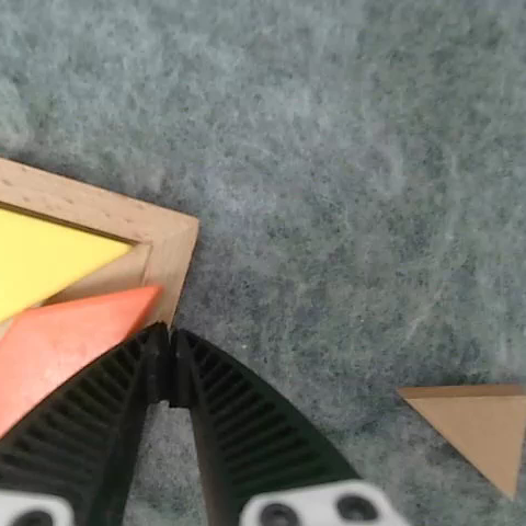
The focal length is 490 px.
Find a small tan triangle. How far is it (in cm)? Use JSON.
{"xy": [483, 419], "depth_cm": 13.9}
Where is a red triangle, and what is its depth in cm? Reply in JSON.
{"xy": [49, 342], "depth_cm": 12.6}
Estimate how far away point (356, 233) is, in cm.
14.0
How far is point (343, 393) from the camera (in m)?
0.144
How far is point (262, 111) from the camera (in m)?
0.135
